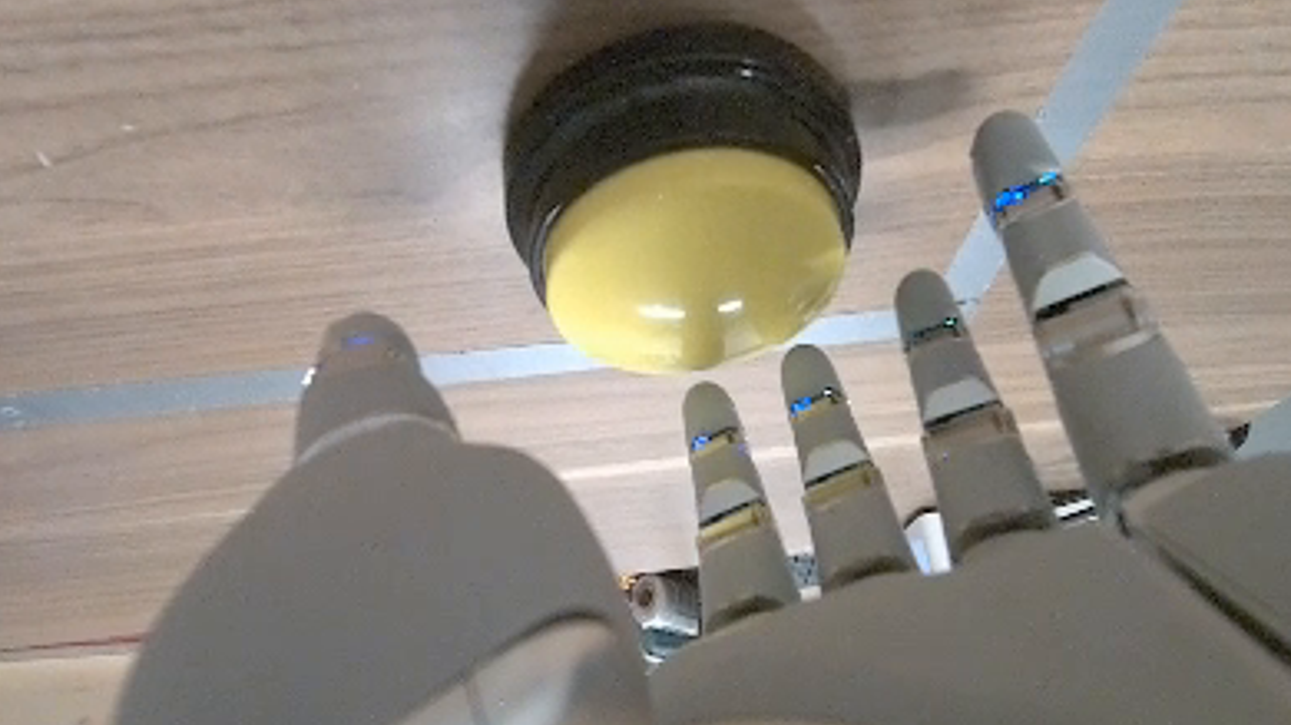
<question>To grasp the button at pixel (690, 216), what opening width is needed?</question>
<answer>78 mm.</answer>
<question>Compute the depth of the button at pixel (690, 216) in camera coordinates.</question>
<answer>149 mm.</answer>
